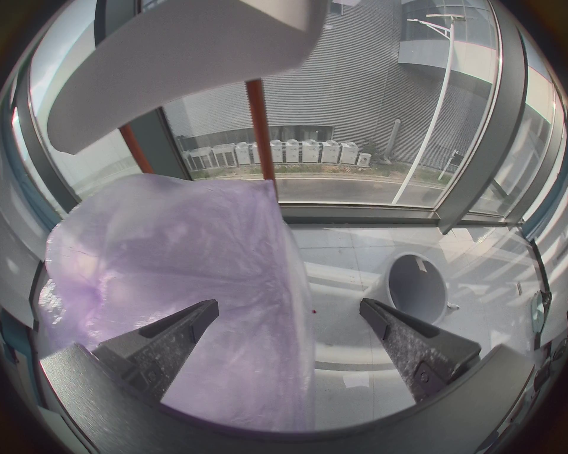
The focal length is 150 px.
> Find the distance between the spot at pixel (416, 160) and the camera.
514mm
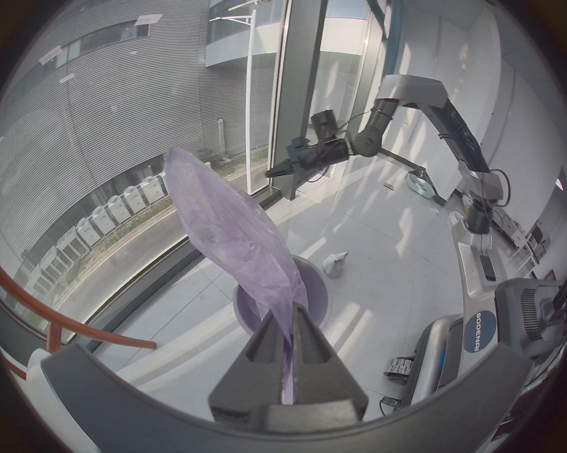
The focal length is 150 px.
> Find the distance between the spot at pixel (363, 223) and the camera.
895mm
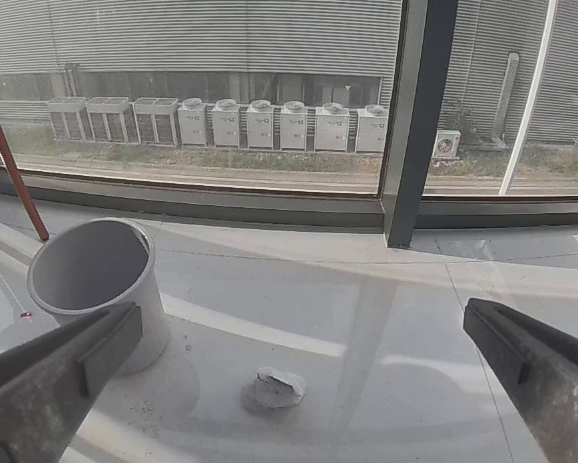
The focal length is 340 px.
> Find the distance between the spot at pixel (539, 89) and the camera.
750mm
